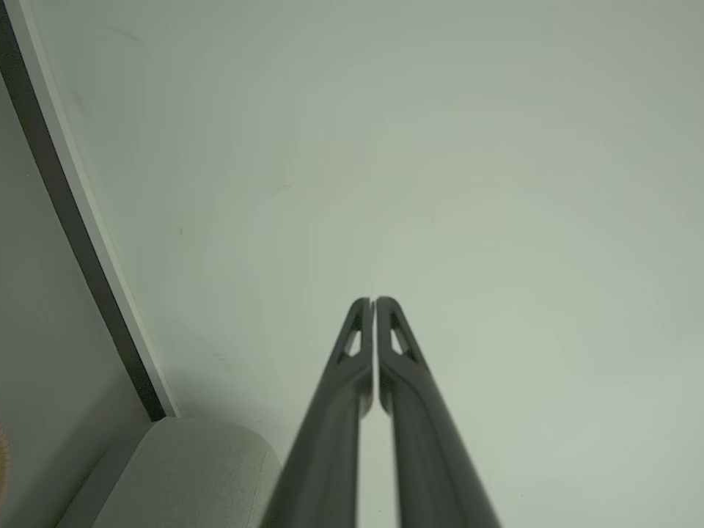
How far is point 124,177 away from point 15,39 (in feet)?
0.61

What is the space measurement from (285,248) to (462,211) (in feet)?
0.84

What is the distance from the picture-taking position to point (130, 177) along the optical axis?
489 mm

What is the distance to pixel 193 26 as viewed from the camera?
1.351 ft

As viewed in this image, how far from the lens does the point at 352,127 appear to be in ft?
1.48

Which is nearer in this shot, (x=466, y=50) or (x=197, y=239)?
(x=466, y=50)

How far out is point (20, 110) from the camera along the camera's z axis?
450 millimetres

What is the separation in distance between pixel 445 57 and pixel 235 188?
30.7cm

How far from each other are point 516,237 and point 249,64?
1.340ft

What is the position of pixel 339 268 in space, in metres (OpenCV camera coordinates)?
(-0.019, 0.006, 0.535)

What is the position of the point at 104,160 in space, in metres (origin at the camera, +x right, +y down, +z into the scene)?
(-0.327, -0.137, 0.482)

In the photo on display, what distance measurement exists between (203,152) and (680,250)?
2.231ft

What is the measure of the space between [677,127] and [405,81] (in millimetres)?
346

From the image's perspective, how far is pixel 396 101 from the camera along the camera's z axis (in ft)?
1.43

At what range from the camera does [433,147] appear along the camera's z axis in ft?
1.49

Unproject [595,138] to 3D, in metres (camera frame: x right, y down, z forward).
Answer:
(0.305, -0.158, 0.436)

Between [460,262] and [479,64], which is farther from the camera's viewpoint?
[460,262]

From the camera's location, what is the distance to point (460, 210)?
0.49 m

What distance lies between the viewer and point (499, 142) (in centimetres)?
44.8

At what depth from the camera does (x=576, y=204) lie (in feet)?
1.55
